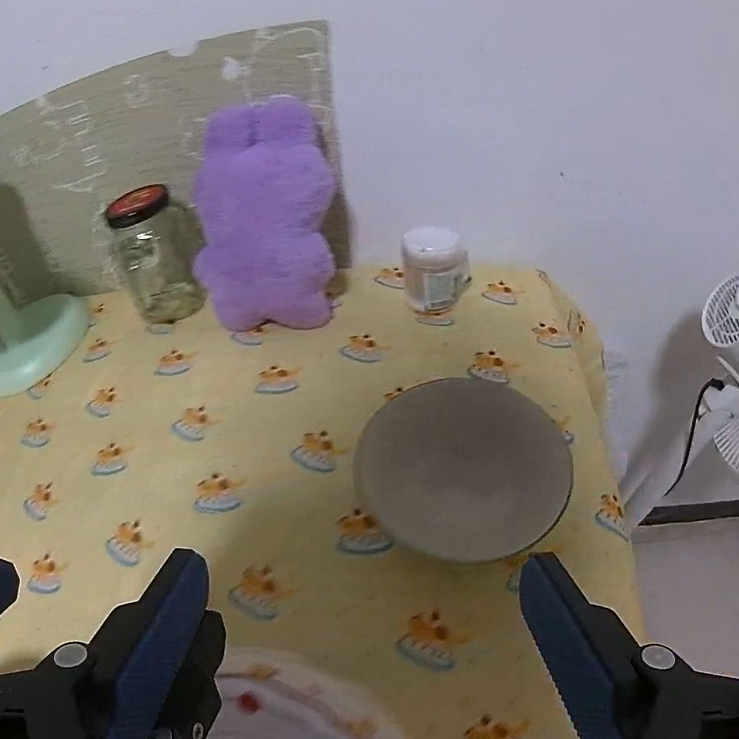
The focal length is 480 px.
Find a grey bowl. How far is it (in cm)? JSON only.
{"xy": [464, 468], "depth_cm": 31.1}
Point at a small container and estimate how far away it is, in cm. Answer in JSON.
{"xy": [433, 256], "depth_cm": 40.7}
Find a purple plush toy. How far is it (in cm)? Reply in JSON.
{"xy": [264, 186], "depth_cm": 36.7}
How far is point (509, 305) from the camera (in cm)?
45.5
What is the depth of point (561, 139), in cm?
38.3
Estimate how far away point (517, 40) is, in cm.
31.0
